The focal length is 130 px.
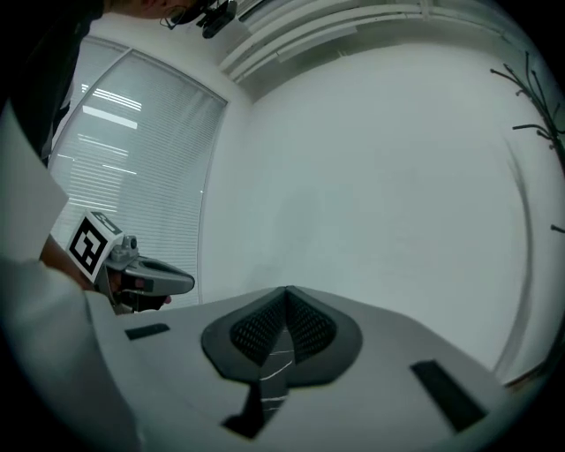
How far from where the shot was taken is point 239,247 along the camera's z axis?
3.348 feet

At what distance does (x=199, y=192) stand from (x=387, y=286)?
1273 millimetres

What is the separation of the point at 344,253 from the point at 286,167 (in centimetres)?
65.0

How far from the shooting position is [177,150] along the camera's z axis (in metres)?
0.75

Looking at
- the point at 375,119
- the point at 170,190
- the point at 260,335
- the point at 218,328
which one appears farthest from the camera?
the point at 170,190

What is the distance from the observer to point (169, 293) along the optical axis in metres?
0.14

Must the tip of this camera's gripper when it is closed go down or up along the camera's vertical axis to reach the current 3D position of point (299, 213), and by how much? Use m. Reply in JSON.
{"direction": "up", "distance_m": 0.107}

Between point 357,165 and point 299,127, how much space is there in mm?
539

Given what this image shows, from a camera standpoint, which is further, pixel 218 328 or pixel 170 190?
pixel 170 190

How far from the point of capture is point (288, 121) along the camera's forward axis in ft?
3.00

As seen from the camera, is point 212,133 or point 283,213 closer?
point 283,213

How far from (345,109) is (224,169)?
1.02 meters

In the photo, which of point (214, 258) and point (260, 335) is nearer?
point (260, 335)

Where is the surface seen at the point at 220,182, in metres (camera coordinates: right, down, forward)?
(-0.535, -0.331, 1.003)

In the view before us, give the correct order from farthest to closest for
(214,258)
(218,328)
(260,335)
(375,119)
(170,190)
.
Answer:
(214,258) → (170,190) → (375,119) → (260,335) → (218,328)

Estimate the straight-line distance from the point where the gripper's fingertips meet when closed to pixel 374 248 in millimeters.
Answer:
572

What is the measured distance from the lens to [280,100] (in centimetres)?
101.1

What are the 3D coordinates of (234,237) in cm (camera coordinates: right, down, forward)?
(-42.9, 12.9, 107.0)

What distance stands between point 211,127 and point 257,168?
1.966 ft

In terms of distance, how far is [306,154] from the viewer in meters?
0.78

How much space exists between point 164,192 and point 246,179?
2.077 ft

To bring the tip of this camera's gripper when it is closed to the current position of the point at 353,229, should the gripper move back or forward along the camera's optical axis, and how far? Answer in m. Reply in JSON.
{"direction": "forward", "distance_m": 0.474}

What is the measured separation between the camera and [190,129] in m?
0.81

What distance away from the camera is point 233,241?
1058 millimetres

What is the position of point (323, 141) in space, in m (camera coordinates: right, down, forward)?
(0.231, -0.494, 0.724)

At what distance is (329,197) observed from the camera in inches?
26.43

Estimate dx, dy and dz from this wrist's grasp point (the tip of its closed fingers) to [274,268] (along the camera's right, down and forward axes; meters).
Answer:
(-0.059, 0.237, 0.700)
